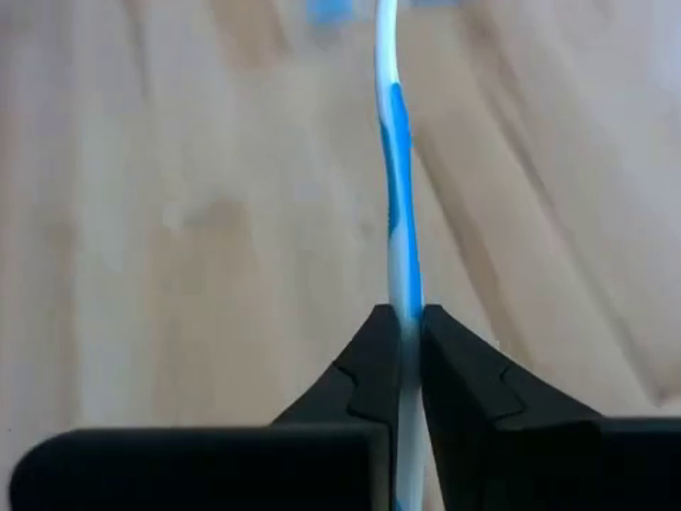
Guess how far the surface at 673,286 is from the lens. Tell me briefly.
Looks like 6.8 inches.
Camera-to-surface at 576,144 range? Tell me briefly.
8.1 inches, roughly.
Let me know the depth of the surface at 569,92. Tell me briefly.
8.6 inches.
Camera distance of the surface at 183,338? Tell me briefly.
8.3 inches.
Is the surface at 612,315 more distant from the camera than 3.6 inches?
yes
Are the camera and the surface at 518,171 less than 10 inches apart?
yes
Guess how far the surface at 538,406 is from the lens. Tell me briefly.
The surface at 538,406 sits about 2.4 inches away.
